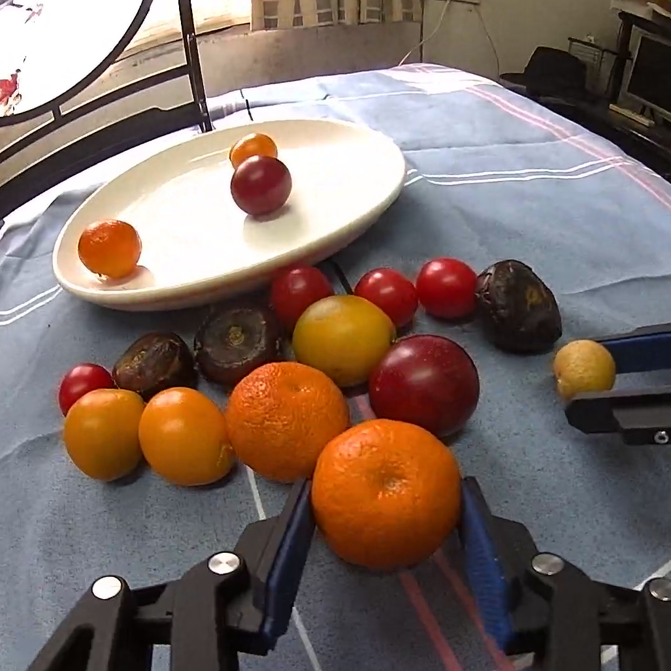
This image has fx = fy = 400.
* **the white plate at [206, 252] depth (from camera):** 8.7 inches
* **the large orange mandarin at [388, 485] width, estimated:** 1.6 inches
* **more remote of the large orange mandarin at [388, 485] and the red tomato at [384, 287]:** The red tomato
